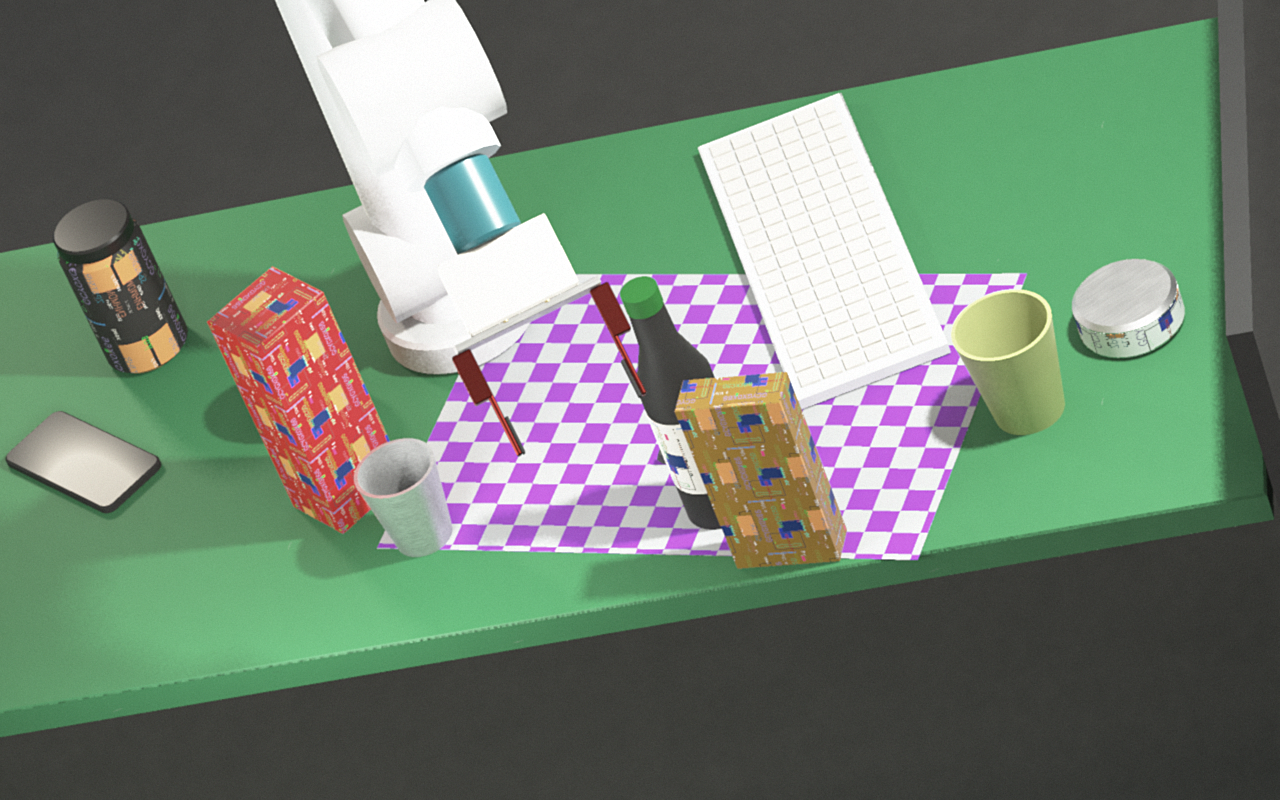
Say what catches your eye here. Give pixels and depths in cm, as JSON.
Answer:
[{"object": "box", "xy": [301, 393], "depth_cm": 432.3}, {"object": "keyboard", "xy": [822, 251], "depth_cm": 446.6}]

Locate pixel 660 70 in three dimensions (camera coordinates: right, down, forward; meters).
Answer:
(0.022, -0.348, 5.759)

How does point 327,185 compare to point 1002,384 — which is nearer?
point 1002,384

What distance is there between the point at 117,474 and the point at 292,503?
177 millimetres

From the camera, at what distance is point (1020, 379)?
13.789 feet

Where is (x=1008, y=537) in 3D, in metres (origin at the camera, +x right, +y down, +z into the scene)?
(0.282, 0.105, 4.173)

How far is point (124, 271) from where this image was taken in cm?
456.5

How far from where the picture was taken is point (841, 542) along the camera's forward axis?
4215mm

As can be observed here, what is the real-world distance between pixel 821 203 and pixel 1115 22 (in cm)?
115.7

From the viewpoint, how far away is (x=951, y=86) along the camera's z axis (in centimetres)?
459.9

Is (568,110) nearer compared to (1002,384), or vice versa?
(1002,384)

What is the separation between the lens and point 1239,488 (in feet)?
13.57

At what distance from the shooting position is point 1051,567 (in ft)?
16.50

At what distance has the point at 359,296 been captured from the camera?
4.63m

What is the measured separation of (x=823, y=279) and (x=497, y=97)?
0.52m

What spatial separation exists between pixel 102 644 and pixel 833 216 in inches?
27.38

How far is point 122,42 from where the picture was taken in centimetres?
609.1

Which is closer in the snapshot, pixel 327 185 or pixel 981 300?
pixel 981 300
